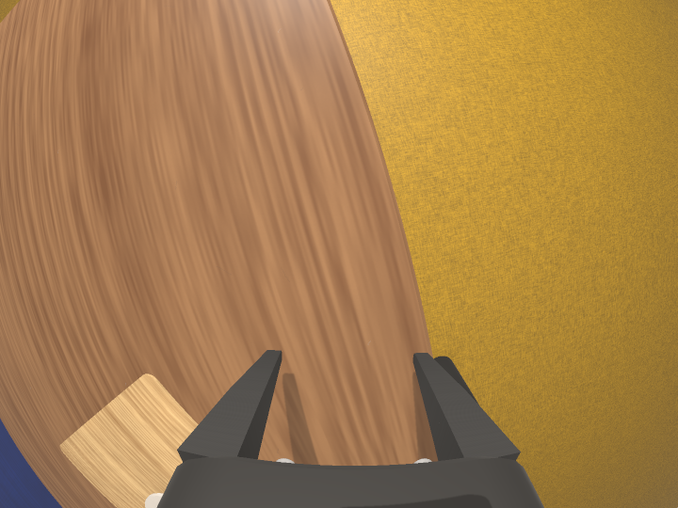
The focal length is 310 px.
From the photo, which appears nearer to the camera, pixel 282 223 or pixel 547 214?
pixel 282 223

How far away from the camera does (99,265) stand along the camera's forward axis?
0.160 m

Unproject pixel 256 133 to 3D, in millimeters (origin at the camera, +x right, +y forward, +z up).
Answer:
(-42, 145, 61)

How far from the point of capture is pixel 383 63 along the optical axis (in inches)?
30.97

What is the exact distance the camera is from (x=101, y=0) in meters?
0.130

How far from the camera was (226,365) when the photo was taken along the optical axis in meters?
0.165

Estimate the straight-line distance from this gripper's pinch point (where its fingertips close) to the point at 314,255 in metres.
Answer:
0.053

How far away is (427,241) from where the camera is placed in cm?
86.1

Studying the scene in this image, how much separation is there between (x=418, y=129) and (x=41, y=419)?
0.990m

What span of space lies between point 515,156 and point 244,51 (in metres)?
0.914

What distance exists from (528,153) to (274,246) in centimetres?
95.3

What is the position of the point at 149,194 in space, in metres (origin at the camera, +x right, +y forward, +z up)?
(-0.108, 0.152, 0.034)

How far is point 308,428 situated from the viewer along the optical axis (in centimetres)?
17.0

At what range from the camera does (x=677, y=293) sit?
841 millimetres

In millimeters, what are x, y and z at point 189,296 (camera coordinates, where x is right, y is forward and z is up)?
(-84, 160, -24)

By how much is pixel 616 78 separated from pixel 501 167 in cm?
75.0

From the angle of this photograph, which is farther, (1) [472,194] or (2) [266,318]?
(1) [472,194]

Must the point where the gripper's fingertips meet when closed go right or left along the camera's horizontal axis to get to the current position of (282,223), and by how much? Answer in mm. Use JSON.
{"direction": "left", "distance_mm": 33}

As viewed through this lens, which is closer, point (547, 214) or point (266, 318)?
point (266, 318)

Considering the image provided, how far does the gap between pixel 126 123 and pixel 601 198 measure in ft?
4.110

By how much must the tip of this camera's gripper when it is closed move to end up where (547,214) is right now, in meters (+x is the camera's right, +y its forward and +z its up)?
(0.661, 0.682, 0.179)

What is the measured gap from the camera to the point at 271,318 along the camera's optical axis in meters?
0.159

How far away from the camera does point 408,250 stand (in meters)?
0.152

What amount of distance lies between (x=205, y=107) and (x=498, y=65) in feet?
3.264
